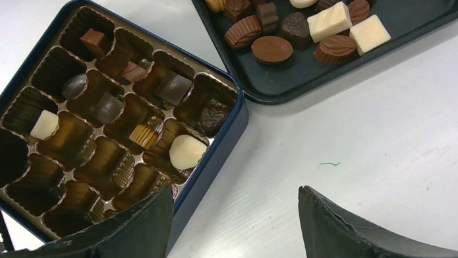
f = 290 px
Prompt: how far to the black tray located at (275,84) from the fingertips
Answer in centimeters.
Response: roughly 15.5 centimeters

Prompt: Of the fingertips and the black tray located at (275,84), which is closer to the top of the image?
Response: the black tray located at (275,84)

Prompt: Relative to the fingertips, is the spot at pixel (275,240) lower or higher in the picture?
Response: lower

